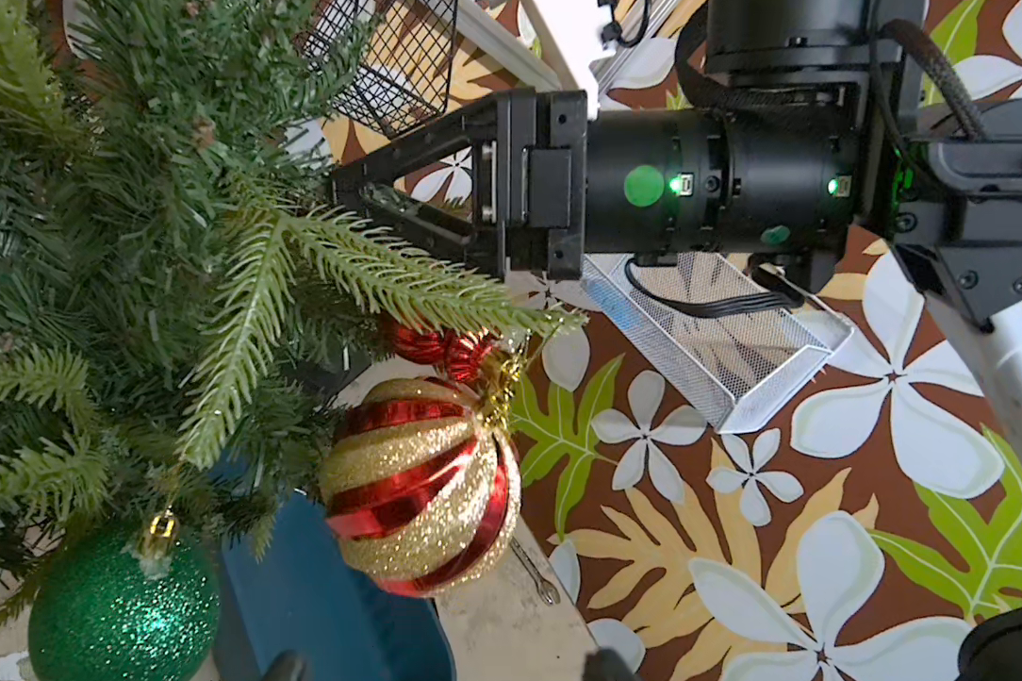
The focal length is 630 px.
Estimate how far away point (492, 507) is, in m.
0.236
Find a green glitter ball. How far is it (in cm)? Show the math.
Location: (122, 625)
Edges: (32, 611), (213, 642)
Apparent span = √((213 - 32)² + (642 - 611)²) = 184 px
True span ≈ 5.5 cm
Distance = focal length · true span / apparent span = 630 · 5.5 / 184 = 18.8 cm
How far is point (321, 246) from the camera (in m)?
0.216
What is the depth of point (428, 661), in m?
0.506
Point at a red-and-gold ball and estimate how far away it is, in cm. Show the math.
Location: (417, 472)
Edges: (328, 521), (512, 446)
Apparent span = √((512 - 328)² + (521 - 446)²) = 199 px
True span ≈ 7.5 cm
Distance = focal length · true span / apparent span = 630 · 7.5 / 199 = 23.7 cm
